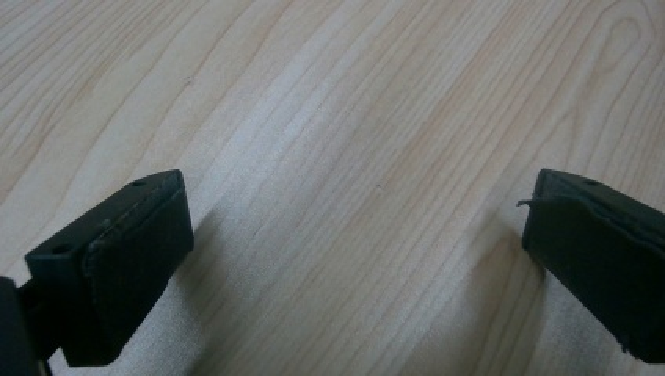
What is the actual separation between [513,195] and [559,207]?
0.028 m

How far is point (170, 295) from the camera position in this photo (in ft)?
0.295

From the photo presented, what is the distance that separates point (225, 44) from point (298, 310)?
0.319 ft

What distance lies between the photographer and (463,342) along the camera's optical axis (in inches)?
3.40

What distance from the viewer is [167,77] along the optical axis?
4.65 inches

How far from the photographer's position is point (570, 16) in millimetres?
133

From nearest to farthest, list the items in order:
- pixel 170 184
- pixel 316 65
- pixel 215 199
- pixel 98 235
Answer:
pixel 98 235, pixel 170 184, pixel 215 199, pixel 316 65

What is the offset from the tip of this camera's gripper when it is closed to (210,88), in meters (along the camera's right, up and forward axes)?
(-0.052, 0.036, 0.005)

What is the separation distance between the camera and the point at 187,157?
4.16 inches

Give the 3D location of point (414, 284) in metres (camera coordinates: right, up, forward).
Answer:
(0.022, -0.026, 0.092)

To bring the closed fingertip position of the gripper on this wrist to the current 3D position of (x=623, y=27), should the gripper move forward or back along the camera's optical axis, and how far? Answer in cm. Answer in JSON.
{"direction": "forward", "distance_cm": 1.9}

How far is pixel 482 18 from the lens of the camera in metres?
0.132

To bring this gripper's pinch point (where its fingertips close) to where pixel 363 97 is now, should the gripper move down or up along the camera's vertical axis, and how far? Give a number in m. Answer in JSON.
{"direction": "up", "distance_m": 0.033}

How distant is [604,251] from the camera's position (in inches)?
2.54

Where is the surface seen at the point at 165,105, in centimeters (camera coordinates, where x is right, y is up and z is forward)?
(-5.6, 2.8, 11.3)

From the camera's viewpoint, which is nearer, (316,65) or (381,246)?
(381,246)

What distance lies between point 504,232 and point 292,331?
6.5 cm

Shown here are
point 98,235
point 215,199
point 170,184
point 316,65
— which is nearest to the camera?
point 98,235

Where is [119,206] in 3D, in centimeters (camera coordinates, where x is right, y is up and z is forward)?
(-4.1, -0.3, 6.6)

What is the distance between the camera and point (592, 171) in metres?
0.106

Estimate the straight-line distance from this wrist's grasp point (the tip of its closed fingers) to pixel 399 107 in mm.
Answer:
32

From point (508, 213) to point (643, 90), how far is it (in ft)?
0.240

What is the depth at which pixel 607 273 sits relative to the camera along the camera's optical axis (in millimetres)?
64

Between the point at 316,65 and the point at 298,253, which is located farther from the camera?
the point at 316,65

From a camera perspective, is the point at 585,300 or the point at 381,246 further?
the point at 381,246

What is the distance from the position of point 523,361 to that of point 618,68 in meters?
0.110

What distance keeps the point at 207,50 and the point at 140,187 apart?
0.232 ft
